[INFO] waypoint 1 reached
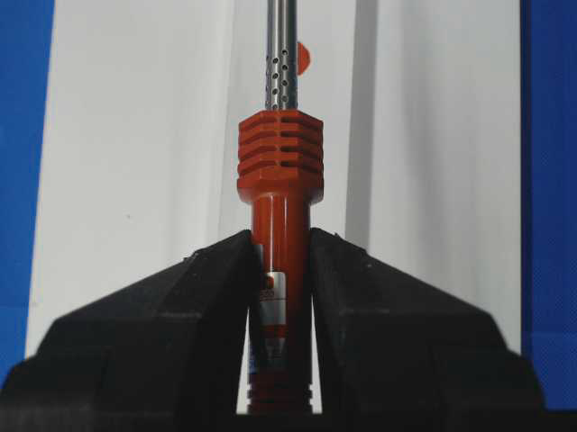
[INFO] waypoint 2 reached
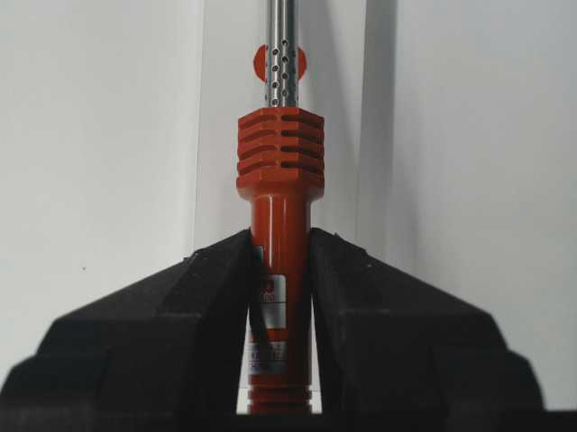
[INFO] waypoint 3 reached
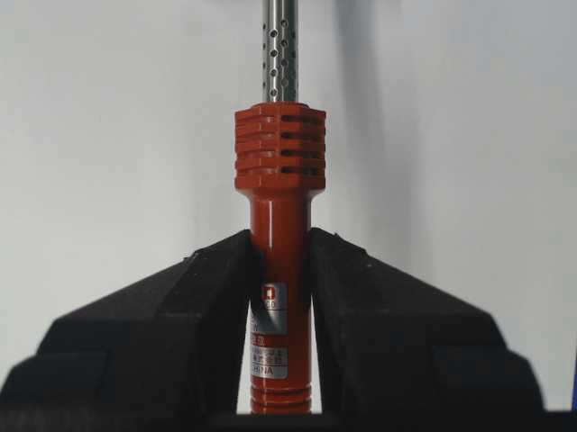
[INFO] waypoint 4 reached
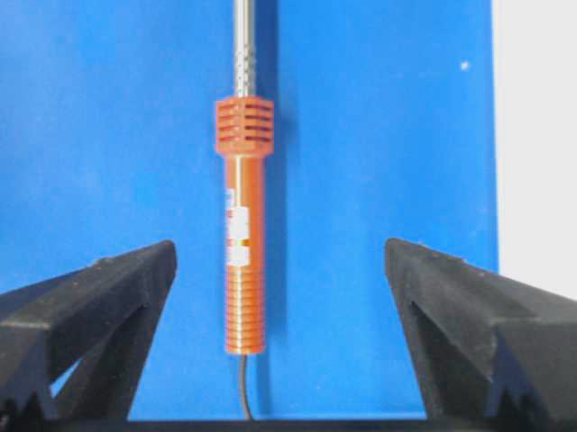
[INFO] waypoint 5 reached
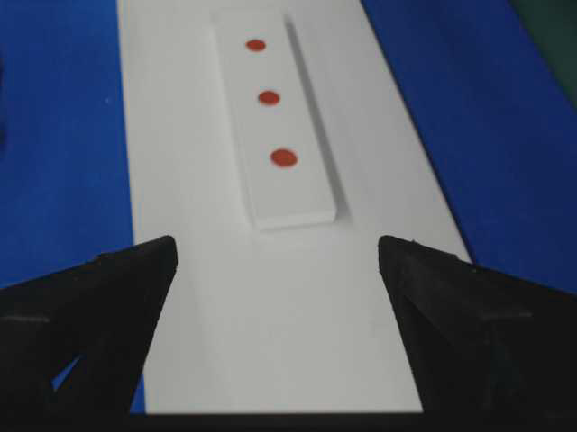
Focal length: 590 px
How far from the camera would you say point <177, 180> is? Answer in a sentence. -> Point <177, 180> has a depth from the camera of 16.8 inches.
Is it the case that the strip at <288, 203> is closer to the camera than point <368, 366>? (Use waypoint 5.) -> no
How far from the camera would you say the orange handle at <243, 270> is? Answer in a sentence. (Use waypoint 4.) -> The camera is separated from the orange handle at <243, 270> by 9.5 inches.
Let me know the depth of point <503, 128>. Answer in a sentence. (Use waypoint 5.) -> The camera sees point <503, 128> at a depth of 18.6 inches.
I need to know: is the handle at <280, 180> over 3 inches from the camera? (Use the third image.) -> yes
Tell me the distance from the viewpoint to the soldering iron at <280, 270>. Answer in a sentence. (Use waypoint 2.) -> The soldering iron at <280, 270> is at a depth of 5.9 inches.
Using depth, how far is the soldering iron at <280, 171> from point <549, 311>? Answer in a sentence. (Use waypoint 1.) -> The soldering iron at <280, 171> and point <549, 311> sit about 7.2 inches from each other.
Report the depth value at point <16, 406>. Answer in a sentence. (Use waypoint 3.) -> Relative to the camera, point <16, 406> sits at a depth of 2.7 inches.
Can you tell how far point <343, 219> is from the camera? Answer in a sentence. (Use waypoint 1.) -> The picture puts point <343, 219> at a depth of 10.6 inches.
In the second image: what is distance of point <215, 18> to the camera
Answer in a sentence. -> The camera is separated from point <215, 18> by 8.4 inches.
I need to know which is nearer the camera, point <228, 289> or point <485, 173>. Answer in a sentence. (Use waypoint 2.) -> Between point <485, 173> and point <228, 289>, the nearer to the camera turns out to be point <228, 289>.
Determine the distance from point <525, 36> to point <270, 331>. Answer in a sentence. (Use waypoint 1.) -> The distance separating point <525, 36> and point <270, 331> is roughly 8.9 inches.
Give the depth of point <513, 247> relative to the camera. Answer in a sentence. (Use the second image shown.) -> Relative to the camera, point <513, 247> sits at a depth of 8.5 inches.
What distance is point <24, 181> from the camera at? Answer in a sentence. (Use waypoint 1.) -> Point <24, 181> lies at roughly 10.7 inches from the camera.
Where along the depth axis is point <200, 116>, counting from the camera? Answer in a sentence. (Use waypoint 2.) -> From where the picture was taken, point <200, 116> is about 8.3 inches away.
